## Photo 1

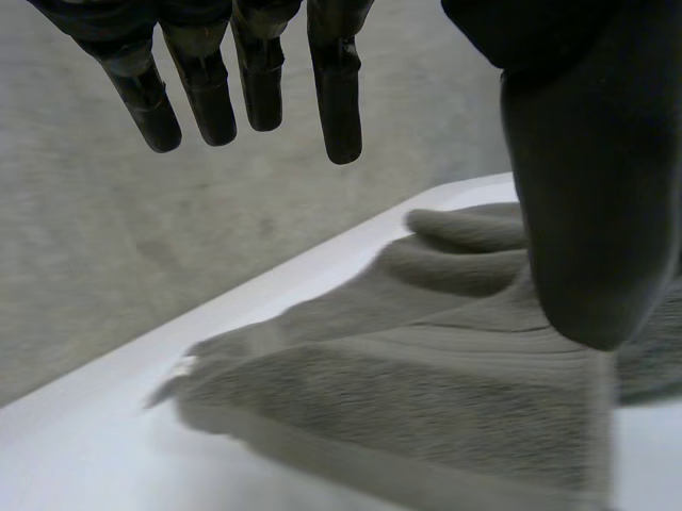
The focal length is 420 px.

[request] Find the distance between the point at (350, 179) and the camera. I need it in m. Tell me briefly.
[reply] That's 0.830 m.
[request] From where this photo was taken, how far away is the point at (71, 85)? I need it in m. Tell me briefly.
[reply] The camera is 0.543 m from the point at (71, 85).
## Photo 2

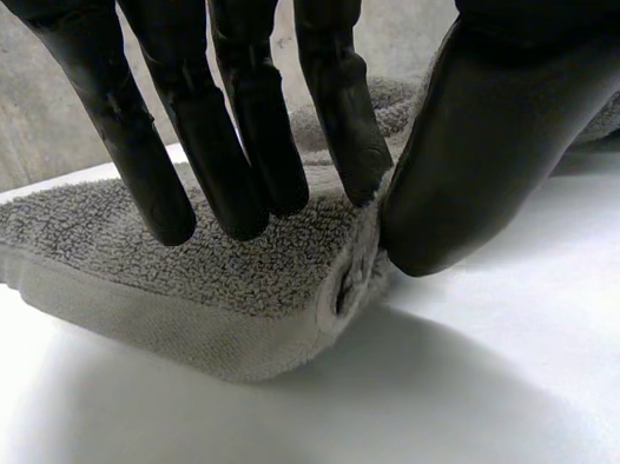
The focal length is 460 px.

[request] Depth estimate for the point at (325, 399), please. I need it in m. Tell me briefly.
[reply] It's about 0.151 m away.
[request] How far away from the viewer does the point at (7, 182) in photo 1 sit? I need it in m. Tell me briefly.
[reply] Its depth is about 0.503 m.
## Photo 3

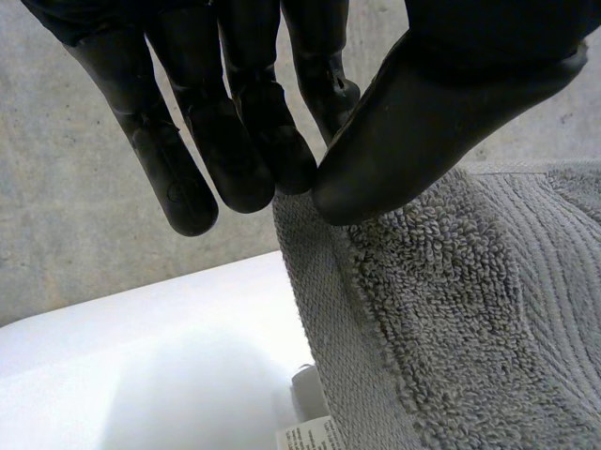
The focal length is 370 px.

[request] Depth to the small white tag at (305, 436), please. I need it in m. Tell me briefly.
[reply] The camera is 0.207 m from the small white tag at (305, 436).
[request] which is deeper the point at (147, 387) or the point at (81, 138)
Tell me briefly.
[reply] It would be the point at (81, 138).
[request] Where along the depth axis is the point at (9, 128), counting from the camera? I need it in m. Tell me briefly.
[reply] I'd estimate 0.417 m.
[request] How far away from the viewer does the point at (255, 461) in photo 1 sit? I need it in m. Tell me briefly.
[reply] Depth: 0.275 m.
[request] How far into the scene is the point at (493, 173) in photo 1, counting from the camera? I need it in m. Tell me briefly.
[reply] 1.129 m.
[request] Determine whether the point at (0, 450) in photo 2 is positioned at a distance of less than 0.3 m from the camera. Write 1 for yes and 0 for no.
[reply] 1
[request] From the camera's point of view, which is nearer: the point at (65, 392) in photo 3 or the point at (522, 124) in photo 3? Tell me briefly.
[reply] The point at (65, 392) in photo 3.
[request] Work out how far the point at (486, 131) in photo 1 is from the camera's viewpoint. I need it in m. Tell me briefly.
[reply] 1.103 m.
